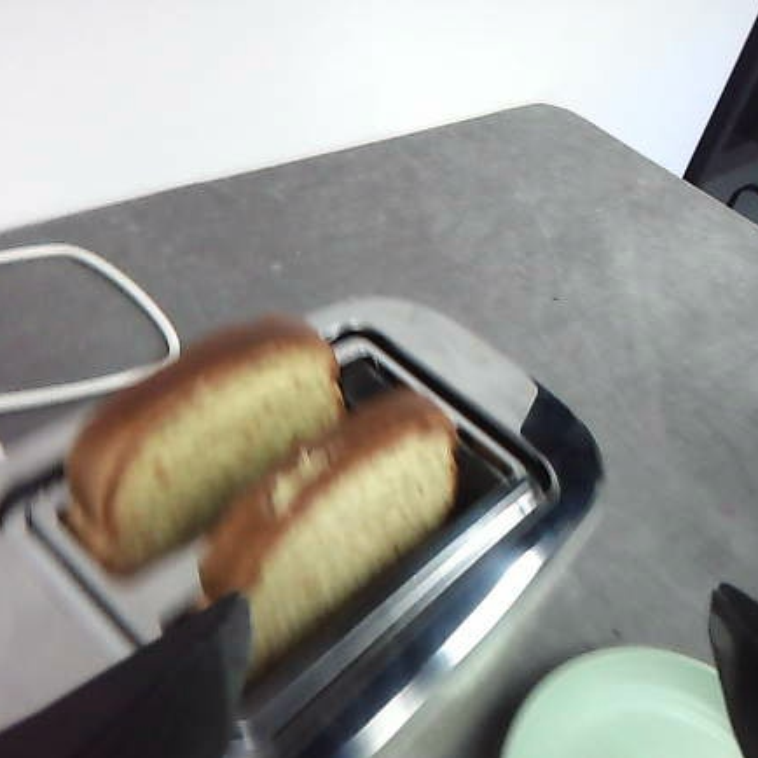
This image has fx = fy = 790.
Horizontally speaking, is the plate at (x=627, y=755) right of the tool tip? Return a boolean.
True
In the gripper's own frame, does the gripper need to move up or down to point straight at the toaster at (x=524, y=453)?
It's down in the gripper's frame.
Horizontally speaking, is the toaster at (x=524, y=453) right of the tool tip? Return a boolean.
True
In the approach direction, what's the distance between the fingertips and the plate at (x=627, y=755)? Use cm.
24.8cm or so.
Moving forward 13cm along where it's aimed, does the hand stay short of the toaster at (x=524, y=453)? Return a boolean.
True
